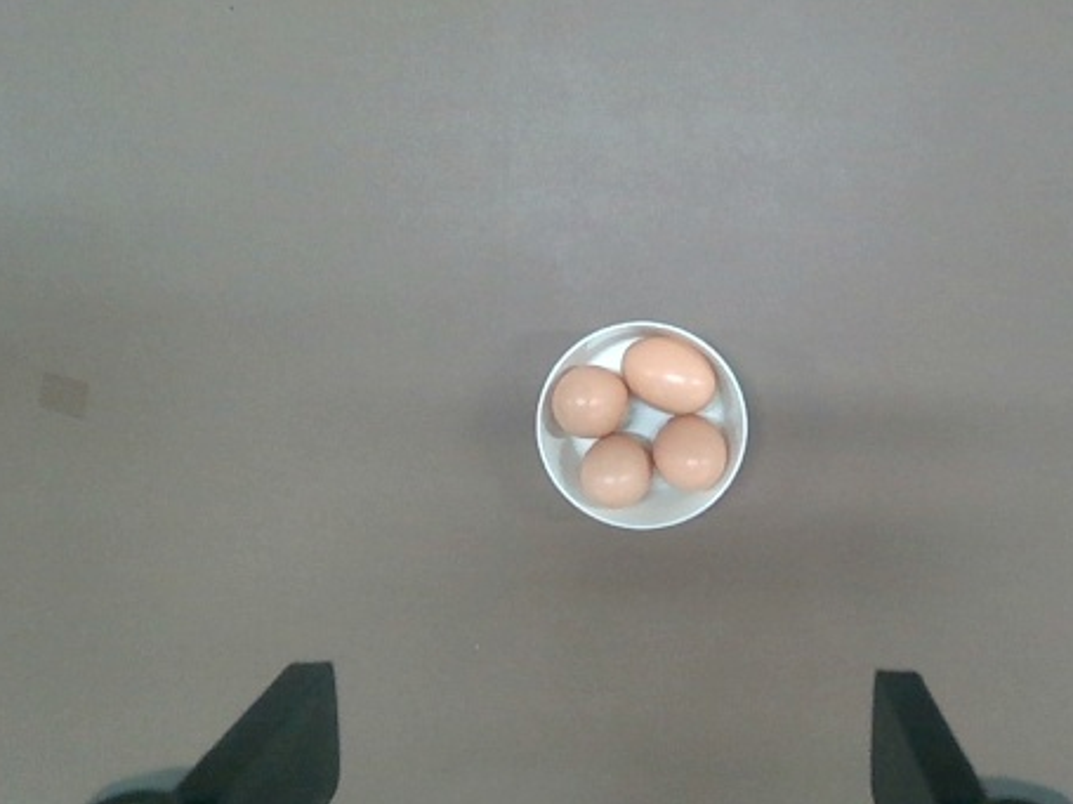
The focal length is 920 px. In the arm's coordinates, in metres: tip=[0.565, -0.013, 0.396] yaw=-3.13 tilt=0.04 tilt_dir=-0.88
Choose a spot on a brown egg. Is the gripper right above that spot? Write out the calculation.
Brown egg: at (670, 373)
Where the gripper would land: (664, 409)
Offset right in the picture ≈ 0.004 m
Offset up in the picture ≈ 0.022 m
Picture right, in the arm's axes = (cos(yaw), sin(yaw)) = (cos(-3.13), sin(-3.13)) = (-1.000, -0.012)
Picture up, in the arm's axes = (-sin(yaw), cos(yaw)) = (0.012, -1.000)
Move = offset right × picture right + offset up × picture up = 0.004 × (-1.000, -0.012) + 0.022 × (0.012, -1.000) = (-0.004, -0.022) m
Target = tip + move = (0.565, -0.013) + (-0.004, -0.022) = (0.561, -0.035) m
Distance to move = √((-0.004)² + (-0.022)²) = 0.022 m
Lined up (within 0.02 m)? 0.022 ≥ 0.02, so no
